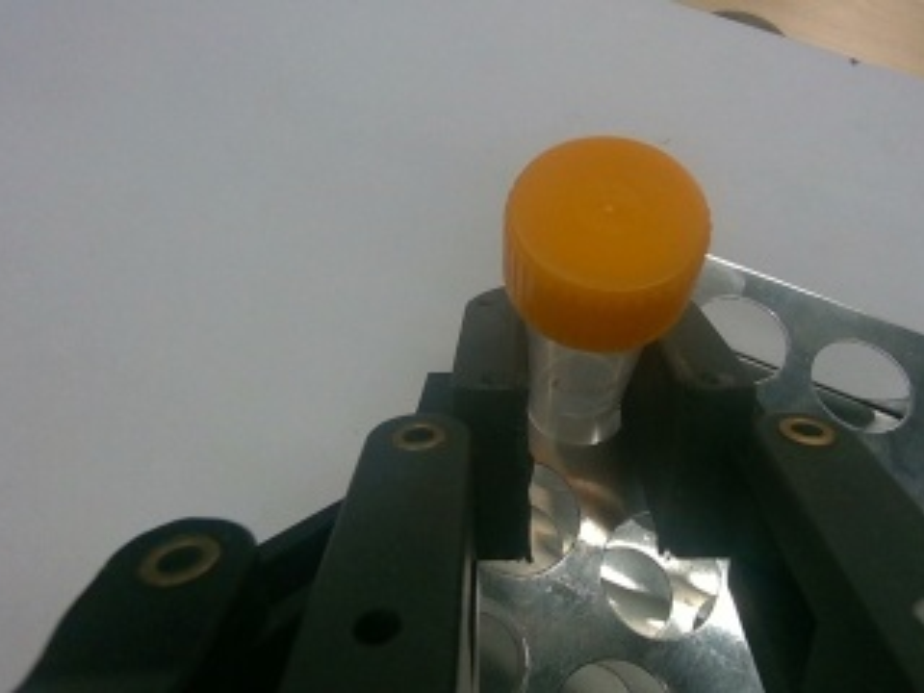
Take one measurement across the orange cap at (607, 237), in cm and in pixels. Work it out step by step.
True size ≈ 2.7 cm
Opposite edges: (607, 137), (607, 350)
Size in the image = 350 − 137 = 213 px
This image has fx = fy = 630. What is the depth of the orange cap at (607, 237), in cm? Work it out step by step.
Distance from the camera = focal length × true size ÷ size in the image = 630 × 2.7 ÷ 213 = 8.0 cm
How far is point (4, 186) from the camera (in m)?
0.214
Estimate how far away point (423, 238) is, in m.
0.213
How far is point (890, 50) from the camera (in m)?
0.304
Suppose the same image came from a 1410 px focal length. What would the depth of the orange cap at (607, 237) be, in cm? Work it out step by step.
Distance from the camera = focal length × true size ÷ size in the image = 1410 × 2.7 ÷ 213 = 17.9 cm
